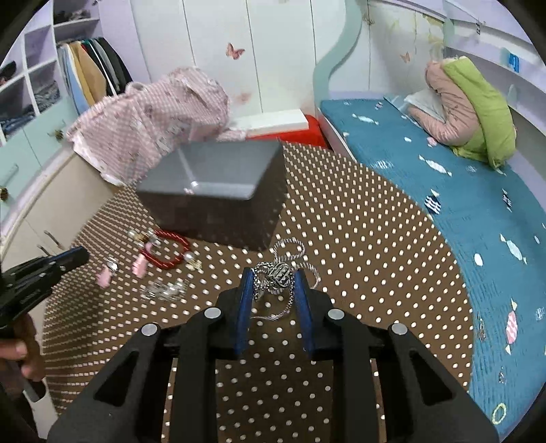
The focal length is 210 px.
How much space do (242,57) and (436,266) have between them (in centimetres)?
145.6

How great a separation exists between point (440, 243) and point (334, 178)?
0.501ft

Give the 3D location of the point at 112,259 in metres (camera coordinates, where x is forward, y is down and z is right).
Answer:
(0.216, 0.049, -0.212)

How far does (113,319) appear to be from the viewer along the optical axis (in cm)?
15.9

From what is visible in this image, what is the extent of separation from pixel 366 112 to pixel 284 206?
1198mm

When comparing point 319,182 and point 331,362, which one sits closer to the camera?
point 331,362

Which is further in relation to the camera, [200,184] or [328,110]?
[328,110]

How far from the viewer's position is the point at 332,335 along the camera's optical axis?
0.213ft

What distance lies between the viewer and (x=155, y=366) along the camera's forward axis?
0.149 feet

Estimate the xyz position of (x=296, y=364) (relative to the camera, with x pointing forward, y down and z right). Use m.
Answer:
(0.126, 0.103, 0.017)

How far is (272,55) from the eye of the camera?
103.8 cm

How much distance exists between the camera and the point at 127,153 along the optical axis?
0.700 metres

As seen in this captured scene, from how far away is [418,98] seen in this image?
34.41 inches

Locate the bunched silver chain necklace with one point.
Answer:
[278, 277]

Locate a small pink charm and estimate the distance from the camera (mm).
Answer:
(103, 277), 196 mm

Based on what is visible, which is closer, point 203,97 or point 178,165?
point 178,165

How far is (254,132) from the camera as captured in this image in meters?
1.165

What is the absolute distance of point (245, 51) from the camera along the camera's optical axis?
3.303 ft

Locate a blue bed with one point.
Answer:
(461, 204)

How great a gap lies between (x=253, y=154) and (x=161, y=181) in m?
0.115
